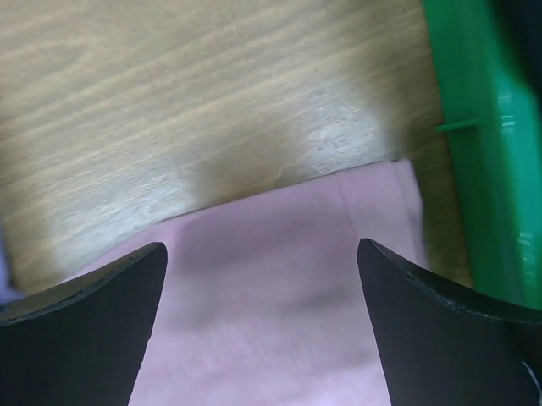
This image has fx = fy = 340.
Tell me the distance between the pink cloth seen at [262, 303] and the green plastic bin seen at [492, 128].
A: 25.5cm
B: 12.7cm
B
